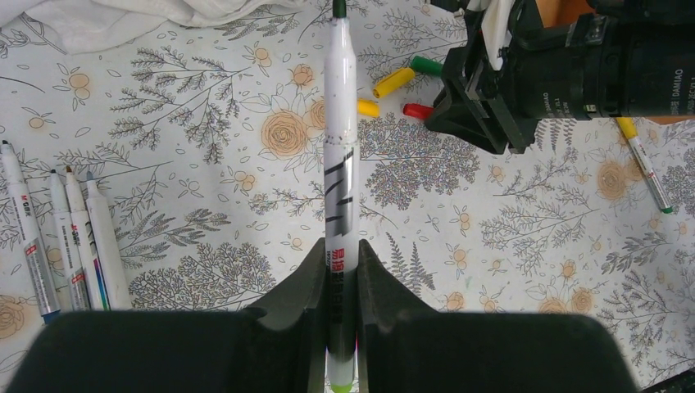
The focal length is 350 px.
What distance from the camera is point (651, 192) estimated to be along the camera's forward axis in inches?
16.19

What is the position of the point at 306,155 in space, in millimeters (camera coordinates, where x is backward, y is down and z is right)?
(-306, -38, -36)

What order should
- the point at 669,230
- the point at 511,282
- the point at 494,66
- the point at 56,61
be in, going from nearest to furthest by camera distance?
the point at 494,66 → the point at 56,61 → the point at 511,282 → the point at 669,230

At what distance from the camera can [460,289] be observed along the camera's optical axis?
337mm

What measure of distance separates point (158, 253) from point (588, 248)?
1.384ft

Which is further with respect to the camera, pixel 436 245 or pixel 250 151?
pixel 436 245

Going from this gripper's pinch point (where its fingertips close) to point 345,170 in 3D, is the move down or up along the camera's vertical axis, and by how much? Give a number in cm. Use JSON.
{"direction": "up", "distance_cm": 2.7}

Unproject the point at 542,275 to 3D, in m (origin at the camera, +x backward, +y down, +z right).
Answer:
(-0.363, 0.079, 0.201)

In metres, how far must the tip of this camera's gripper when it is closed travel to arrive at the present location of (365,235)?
0.167

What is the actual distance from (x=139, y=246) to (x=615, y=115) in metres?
0.330

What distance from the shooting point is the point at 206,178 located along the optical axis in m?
0.283

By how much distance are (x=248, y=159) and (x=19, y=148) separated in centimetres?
15.9

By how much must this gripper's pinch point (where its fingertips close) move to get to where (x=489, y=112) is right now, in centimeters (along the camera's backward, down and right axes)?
(-9.0, -7.9, 9.8)

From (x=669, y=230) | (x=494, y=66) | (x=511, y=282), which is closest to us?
(x=494, y=66)

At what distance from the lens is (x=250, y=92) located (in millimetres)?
297

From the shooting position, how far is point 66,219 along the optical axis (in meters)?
0.250

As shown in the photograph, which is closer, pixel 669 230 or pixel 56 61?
pixel 56 61

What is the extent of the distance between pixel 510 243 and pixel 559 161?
109mm

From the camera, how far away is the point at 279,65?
0.304m

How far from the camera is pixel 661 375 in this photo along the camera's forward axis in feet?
1.300

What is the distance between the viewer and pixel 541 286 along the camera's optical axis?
362 mm

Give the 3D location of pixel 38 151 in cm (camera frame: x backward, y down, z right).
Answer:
(-25.4, -3.5, -22.6)

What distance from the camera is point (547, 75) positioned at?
0.207m

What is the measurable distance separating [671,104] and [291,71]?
25.8 centimetres

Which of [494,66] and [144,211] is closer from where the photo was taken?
[494,66]

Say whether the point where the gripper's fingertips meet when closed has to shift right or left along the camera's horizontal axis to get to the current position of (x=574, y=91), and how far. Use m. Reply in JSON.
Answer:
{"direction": "right", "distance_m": 0.132}

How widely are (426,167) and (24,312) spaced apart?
33.3cm
